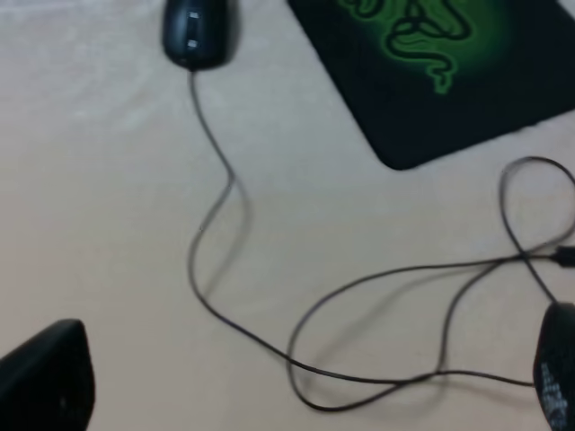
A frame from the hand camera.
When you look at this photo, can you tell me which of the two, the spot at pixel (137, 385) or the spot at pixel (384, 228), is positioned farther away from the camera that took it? The spot at pixel (384, 228)
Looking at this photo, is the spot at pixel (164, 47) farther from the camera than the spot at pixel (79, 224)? Yes
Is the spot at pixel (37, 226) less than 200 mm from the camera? No
